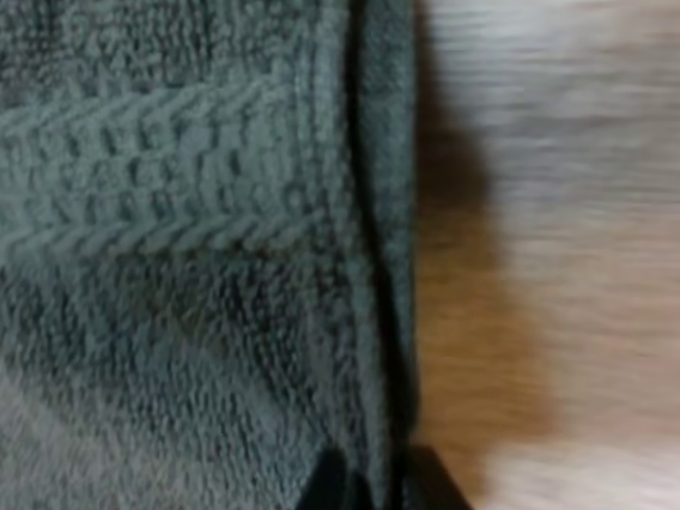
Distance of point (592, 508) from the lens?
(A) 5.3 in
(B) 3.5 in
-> A
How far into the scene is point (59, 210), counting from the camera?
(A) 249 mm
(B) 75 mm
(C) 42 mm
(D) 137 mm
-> D
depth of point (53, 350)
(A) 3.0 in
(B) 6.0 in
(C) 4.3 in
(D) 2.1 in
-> B
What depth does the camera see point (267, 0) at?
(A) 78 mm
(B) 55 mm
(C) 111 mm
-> C
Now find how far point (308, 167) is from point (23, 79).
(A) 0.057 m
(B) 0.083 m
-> A
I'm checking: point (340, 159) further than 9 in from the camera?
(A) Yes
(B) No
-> B
